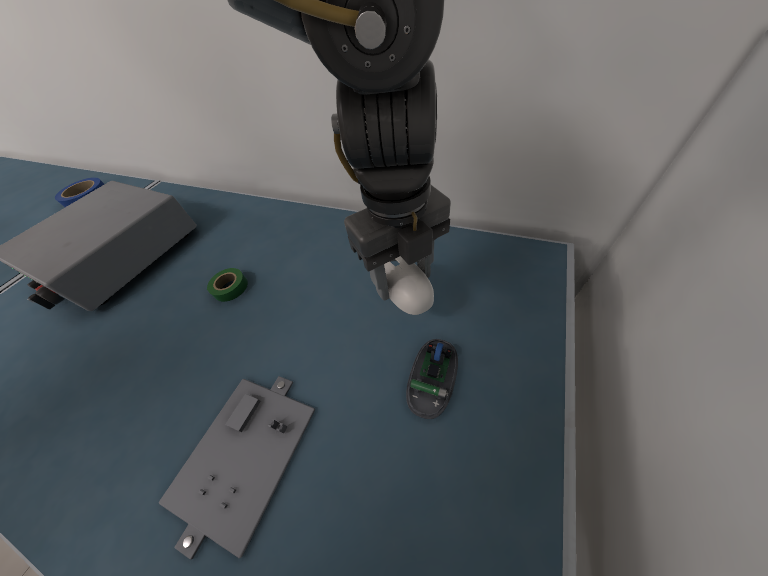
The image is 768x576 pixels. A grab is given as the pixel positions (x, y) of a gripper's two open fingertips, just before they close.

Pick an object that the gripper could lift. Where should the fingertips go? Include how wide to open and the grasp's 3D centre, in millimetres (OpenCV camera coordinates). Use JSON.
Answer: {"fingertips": [[208, 301], [249, 273]], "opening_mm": 82, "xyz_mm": [-278, -2, 505]}

